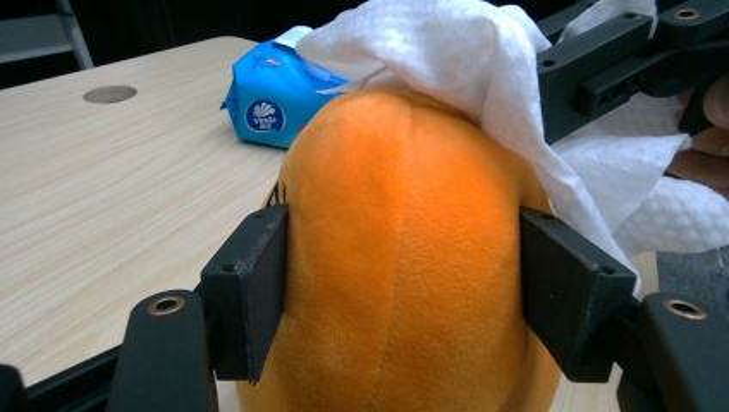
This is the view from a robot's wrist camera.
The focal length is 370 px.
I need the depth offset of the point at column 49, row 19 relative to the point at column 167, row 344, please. about 1496 mm
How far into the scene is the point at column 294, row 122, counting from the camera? about 307 mm
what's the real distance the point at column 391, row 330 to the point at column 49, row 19 about 2140 mm
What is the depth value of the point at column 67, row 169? about 287 mm
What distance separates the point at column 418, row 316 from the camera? about 78 mm
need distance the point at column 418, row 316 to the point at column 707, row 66 about 96 mm
